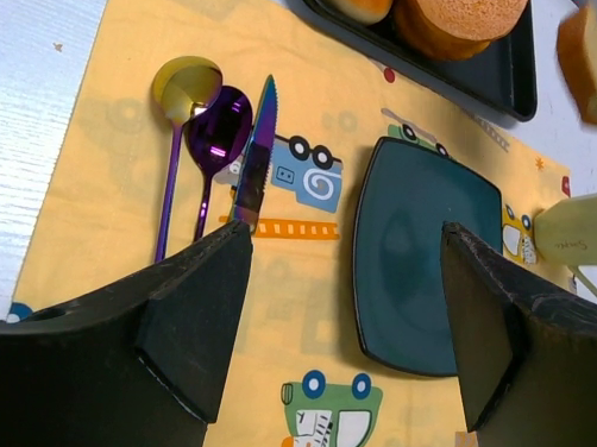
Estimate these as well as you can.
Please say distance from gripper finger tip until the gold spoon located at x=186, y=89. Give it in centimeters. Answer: Something like 17.6 cm.
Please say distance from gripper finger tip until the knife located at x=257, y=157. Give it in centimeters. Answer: Something like 18.4 cm.
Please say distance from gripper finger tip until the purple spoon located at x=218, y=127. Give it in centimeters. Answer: Something like 16.2 cm.
